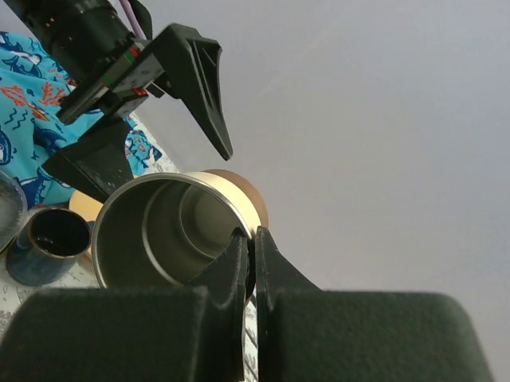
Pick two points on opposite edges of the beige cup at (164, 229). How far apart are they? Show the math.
True span: about 8.5 cm
Opposite edges: (93, 234), (267, 223)
Apparent span = sqrt((267 - 93)^2 + (234 - 223)^2) = 174 px
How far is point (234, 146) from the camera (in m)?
0.665
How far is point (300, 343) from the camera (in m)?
0.031
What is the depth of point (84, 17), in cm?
21.0
